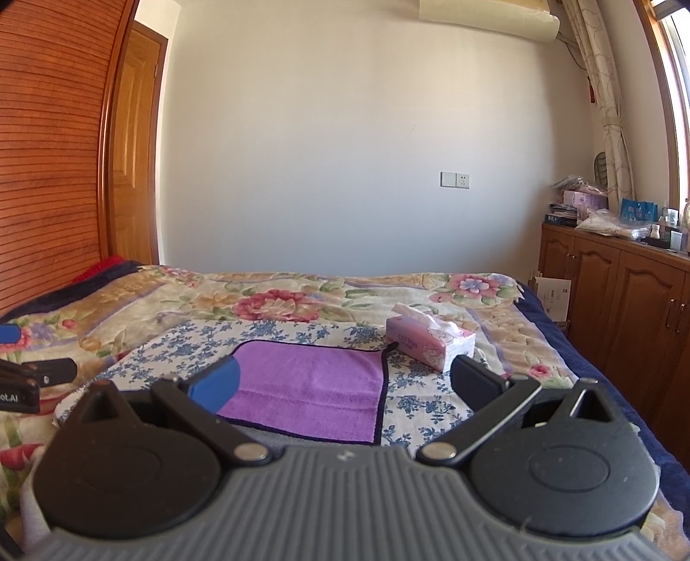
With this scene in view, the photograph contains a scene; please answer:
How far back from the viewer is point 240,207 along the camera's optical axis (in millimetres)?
1855

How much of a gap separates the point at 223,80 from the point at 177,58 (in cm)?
50.7

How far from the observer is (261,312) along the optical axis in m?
0.850

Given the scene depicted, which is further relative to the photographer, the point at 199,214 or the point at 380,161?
the point at 199,214

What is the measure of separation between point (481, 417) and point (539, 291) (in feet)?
5.691

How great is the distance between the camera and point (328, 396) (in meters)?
0.437

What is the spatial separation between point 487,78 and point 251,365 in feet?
6.353

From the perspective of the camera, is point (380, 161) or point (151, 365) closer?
point (151, 365)

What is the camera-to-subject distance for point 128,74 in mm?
1316

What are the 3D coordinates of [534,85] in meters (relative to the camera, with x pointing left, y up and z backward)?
(-1.156, 1.220, -1.436)

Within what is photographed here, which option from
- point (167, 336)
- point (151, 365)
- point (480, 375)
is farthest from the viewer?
point (167, 336)

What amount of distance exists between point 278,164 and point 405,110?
2.637 ft

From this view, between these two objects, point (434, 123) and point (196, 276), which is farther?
point (434, 123)

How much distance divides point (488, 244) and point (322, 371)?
61.43 inches

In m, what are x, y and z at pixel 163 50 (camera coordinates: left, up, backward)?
(1.301, 1.649, -1.517)

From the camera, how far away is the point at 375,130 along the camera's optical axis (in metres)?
1.656

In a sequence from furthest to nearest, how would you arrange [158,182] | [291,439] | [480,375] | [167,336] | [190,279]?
[158,182], [190,279], [167,336], [291,439], [480,375]

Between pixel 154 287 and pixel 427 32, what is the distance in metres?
1.960

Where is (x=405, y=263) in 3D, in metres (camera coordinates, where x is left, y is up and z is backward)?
(-0.337, 0.115, -1.838)

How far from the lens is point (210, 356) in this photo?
1.796ft

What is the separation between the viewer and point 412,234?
5.876 ft

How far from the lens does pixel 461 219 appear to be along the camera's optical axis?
68.20 inches

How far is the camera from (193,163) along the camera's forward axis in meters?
1.806
